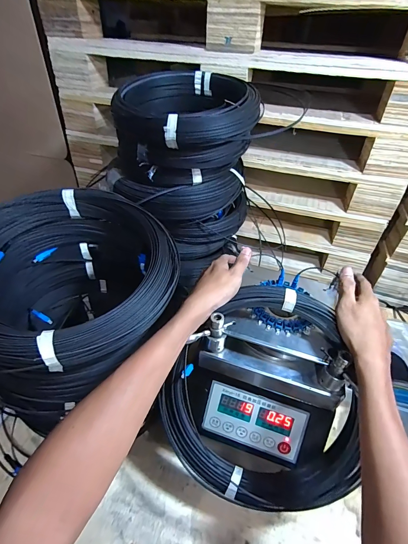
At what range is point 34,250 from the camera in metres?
0.532

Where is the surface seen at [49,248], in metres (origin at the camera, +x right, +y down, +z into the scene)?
(-0.291, -0.044, 0.553)

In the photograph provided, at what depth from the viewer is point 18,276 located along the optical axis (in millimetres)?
530

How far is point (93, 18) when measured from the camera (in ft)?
2.709

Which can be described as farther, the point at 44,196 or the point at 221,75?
the point at 221,75

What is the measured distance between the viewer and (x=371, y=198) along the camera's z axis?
31.86 inches

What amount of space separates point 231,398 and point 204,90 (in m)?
0.704

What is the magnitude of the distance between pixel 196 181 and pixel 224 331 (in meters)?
0.344

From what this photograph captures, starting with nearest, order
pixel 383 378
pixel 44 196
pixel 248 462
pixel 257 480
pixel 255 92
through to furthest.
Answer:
pixel 383 378 < pixel 257 480 < pixel 44 196 < pixel 248 462 < pixel 255 92

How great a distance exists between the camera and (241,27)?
2.210 feet

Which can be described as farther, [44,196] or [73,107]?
[73,107]

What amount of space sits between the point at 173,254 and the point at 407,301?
0.892 m

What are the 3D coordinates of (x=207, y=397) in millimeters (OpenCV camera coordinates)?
(5, 202, 475)

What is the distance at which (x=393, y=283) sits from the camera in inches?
36.58

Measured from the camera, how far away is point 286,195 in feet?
3.005

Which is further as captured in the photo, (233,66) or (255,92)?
(233,66)

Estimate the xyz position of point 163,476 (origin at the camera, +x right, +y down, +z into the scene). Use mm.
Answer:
(-73, 363, 524)

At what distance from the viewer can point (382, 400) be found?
319 mm

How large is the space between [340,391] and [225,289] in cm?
21.7

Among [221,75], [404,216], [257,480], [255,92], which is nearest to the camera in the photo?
[257,480]

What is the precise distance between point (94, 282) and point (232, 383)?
0.388 meters

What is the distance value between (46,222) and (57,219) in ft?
0.066

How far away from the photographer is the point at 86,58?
82.3 cm
